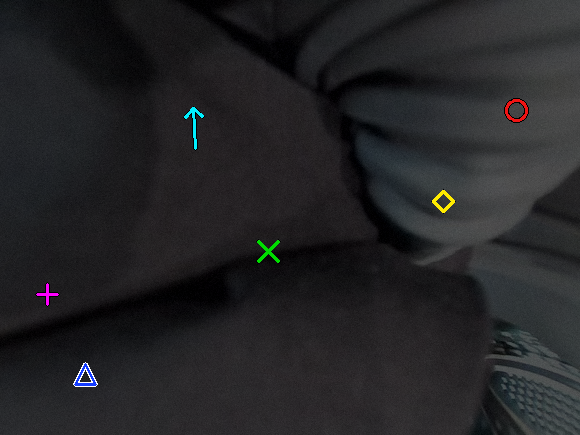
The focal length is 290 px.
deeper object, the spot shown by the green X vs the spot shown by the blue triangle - The spot shown by the green X
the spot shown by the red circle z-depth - 0.046 m
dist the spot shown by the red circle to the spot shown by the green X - 0.049 m
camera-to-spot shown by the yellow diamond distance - 0.063 m
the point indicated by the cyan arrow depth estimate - 0.052 m
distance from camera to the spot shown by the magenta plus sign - 0.038 m
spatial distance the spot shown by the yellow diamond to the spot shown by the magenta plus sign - 0.071 m
